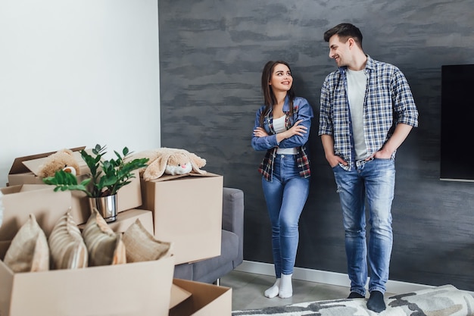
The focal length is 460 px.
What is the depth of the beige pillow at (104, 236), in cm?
121.0
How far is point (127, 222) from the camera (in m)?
1.95
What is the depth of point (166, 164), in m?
2.21
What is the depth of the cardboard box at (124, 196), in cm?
201.0
